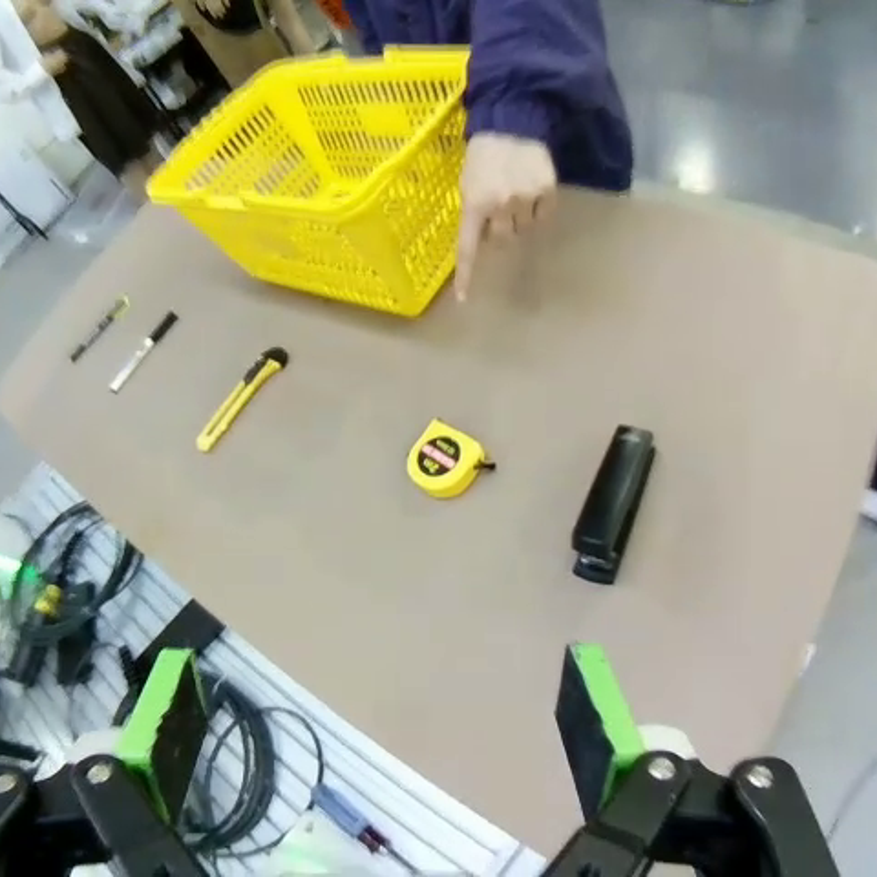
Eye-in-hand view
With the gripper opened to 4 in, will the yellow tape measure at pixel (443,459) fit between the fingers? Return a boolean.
true
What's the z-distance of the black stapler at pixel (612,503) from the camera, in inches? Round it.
18 in
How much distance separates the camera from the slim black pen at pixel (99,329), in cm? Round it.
96 cm
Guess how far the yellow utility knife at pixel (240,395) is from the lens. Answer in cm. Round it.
72 cm
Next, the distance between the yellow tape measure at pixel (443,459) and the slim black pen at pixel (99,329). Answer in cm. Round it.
66 cm
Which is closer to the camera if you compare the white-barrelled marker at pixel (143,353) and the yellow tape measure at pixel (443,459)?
the yellow tape measure
